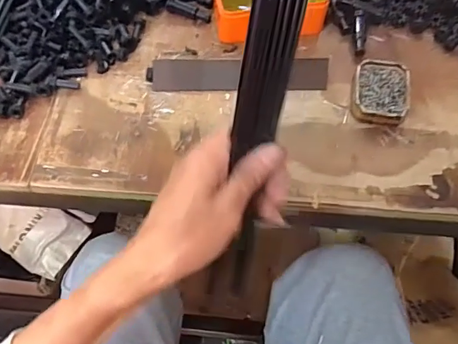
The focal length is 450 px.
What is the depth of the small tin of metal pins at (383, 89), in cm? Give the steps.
Edges: (379, 60), (379, 125)
Actual size ~ 7.8 cm
Apparent size = 125 - 60 = 65 px
Distance = focal length * actual size / apparent size = 450 * 7.8 / 65 = 54.0 cm
